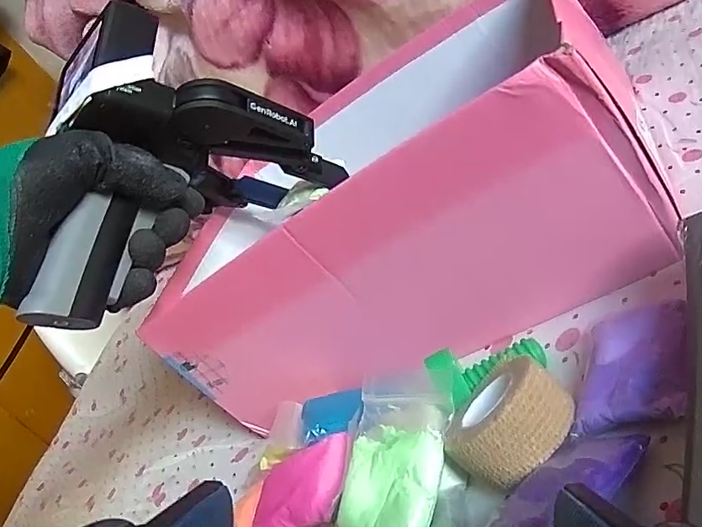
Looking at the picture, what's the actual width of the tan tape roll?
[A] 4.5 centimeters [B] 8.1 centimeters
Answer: A
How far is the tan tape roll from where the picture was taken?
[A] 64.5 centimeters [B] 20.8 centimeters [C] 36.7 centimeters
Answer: B
